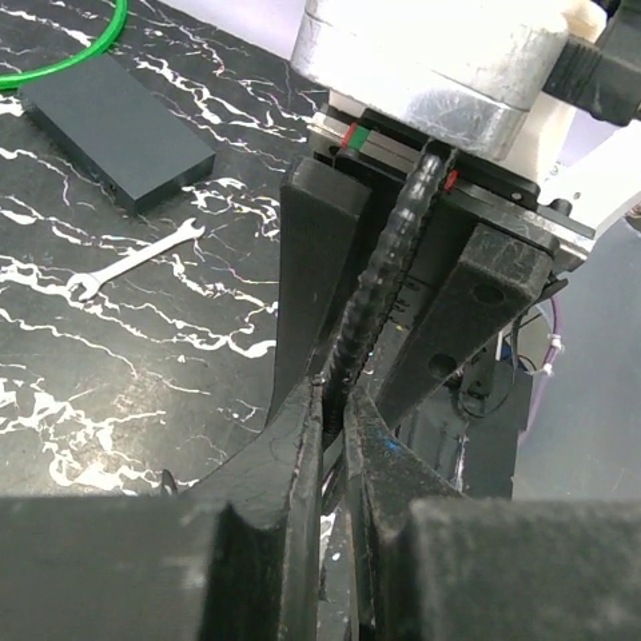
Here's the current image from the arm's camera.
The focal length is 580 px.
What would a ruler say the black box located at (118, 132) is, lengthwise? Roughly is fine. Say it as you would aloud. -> sixteen centimetres
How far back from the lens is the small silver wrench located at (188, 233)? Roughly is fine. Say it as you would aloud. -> fifty-four centimetres
